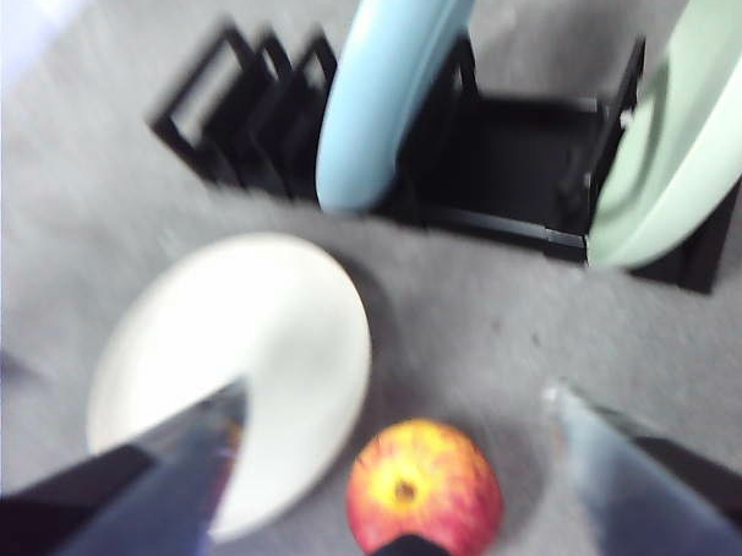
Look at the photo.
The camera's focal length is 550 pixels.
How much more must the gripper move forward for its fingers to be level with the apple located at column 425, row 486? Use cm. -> 8
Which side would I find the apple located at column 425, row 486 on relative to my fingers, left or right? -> right
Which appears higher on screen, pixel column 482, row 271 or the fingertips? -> pixel column 482, row 271
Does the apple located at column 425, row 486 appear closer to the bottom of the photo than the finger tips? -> yes
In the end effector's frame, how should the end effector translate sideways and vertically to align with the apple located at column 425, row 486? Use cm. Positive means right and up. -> (1, -10)
